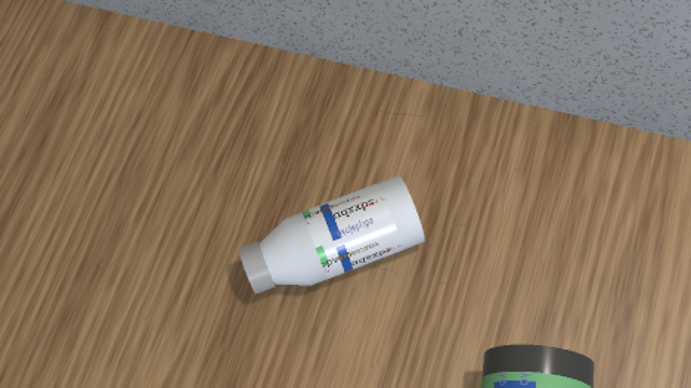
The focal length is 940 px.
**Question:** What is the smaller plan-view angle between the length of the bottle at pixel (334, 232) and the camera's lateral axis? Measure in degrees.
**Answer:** ~20°

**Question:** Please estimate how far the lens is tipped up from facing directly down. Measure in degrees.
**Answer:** ~25°

